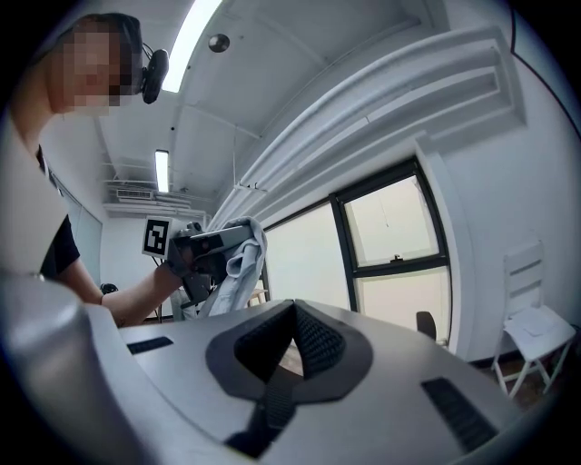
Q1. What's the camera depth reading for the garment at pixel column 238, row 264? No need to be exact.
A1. 8 inches

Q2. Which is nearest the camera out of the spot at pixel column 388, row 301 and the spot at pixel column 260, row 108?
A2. the spot at pixel column 388, row 301

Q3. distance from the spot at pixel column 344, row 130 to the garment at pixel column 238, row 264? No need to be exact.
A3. 46 inches

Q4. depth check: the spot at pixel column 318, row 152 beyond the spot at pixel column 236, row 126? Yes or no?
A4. no

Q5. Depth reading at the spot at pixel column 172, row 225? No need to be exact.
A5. 6 inches

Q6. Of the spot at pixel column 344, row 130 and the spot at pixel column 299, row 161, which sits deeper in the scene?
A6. the spot at pixel column 299, row 161

